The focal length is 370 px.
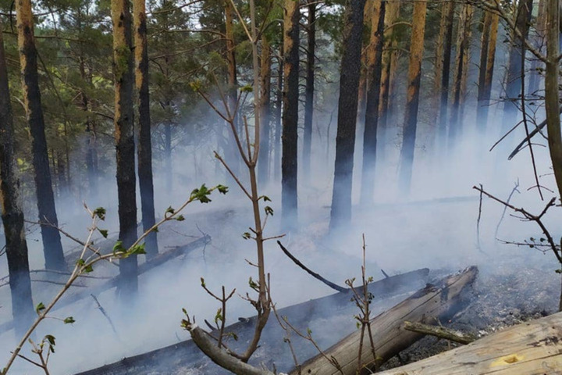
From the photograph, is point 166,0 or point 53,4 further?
point 166,0

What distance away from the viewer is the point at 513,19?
222 centimetres

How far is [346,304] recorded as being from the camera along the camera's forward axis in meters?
6.02

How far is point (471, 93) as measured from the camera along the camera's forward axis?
37.3m

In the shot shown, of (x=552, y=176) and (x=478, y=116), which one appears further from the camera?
(x=478, y=116)

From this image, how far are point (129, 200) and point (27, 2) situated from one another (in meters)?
5.69

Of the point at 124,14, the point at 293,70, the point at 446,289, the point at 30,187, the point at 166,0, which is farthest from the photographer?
the point at 30,187

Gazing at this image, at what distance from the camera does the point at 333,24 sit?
14.4 metres

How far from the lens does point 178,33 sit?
2058cm

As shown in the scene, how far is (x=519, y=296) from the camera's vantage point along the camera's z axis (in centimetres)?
561

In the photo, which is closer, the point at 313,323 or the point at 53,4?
the point at 313,323

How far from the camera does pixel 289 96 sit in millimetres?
10672

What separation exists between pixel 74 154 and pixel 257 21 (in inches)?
657

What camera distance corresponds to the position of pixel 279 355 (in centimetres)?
507

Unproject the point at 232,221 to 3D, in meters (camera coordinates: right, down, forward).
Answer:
(-1.70, 1.20, 13.16)

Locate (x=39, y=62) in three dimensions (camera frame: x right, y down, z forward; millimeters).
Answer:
(-9686, -4992, 14922)

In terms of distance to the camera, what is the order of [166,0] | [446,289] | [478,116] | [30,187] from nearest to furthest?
[446,289] → [166,0] → [478,116] → [30,187]

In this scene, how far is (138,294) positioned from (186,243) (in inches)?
148

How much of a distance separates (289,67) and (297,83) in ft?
1.82

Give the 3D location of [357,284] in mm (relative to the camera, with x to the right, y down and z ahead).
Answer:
(1638, 2091, 8008)

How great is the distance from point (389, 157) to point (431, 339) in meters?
21.7

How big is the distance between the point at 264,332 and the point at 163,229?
29.5 feet

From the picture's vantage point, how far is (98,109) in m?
19.7
